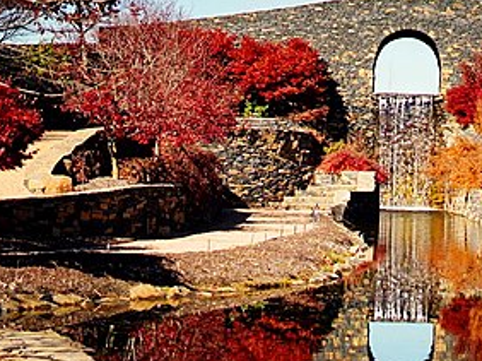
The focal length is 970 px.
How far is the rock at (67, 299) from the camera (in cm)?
1083.2
